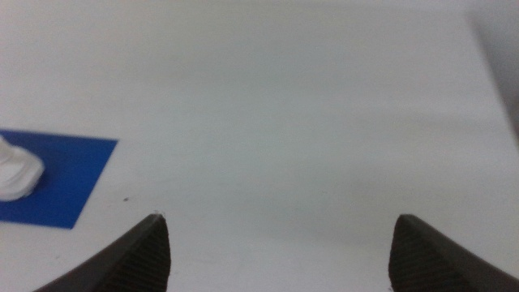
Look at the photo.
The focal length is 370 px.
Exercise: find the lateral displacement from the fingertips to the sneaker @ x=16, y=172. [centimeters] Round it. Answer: 22 left
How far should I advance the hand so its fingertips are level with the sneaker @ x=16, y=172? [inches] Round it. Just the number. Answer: 7
